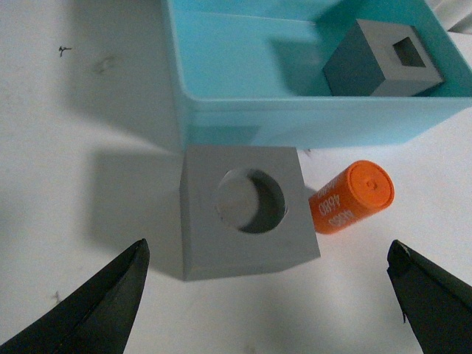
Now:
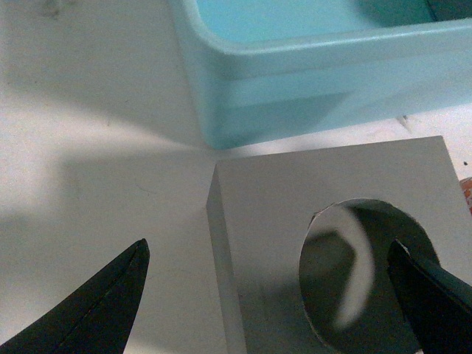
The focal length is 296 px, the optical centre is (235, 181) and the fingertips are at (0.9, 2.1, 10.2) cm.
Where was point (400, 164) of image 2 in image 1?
[272, 155]
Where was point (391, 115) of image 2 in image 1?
[300, 147]
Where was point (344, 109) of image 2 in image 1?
[265, 135]
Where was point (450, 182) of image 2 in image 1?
[296, 167]
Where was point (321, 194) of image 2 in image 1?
[232, 163]
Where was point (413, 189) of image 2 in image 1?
[276, 167]
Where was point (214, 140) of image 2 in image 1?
[188, 148]
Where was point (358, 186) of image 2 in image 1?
[250, 162]
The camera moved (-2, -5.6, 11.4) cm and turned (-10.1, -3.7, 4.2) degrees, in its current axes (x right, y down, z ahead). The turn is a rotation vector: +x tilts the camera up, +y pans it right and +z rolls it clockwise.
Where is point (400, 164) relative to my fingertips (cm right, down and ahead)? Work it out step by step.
Same point in image 1: (272, 155)
Lens distortion: small
With the camera's turn undone = (272, 155) rotated by (10.1, 3.7, -4.2) degrees = (289, 97)
Parallax in x = 289 - 400 = -111 px
Pixels from centre = 289 - 235 = 54 px
Depth = (focal length × move right - pixels from centre × move ahead) / parallax = (296 × (-2) - 54 × 11.4) / (-111) = (-592 - 615.6) / (-111) = -1207.6 / (-111) = 10.9 cm
Right of the camera = (x - centre x) × depth / focal length = (400 - 235) × 10.9 / 296 = 6.1 cm
Down from the camera = (y - centre y) × depth / focal length = (164 - 181) × 10.9 / 296 = -0.6 cm
From the fingertips = (right, down, depth) - fingertips = (6.1, -0.6, 10.9) - (0.9, 2.1, 10.2) = (5.2, -2.7, 0.7) cm
Between the fingers? no
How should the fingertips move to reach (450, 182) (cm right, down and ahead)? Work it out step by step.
Same point in image 1: (296, 167)
Lens distortion: small
With the camera's turn undone = (296, 167) rotated by (10.1, 3.7, -4.2) degrees = (315, 108)
Parallax in x = 315 - 450 = -135 px
Pixels from centre = 315 - 235 = 80 px
Depth = (focal length × move right - pixels from centre × move ahead) / parallax = (296 × (-2) - 80 × 11.4) / (-135) = (-592 - 912) / (-135) = -1504 / (-135) = 11.1 cm
Right of the camera = (x - centre x) × depth / focal length = (450 - 235) × 11.1 / 296 = 8.1 cm
Down from the camera = (y - centre y) × depth / focal length = (182 - 181) × 11.1 / 296 = 0.0 cm
From the fingertips = (right, down, depth) - fingertips = (8.1, 0.0, 11.1) - (0.9, 2.1, 10.2) = (7.2, -2.1, 0.9) cm
Between the fingers? no
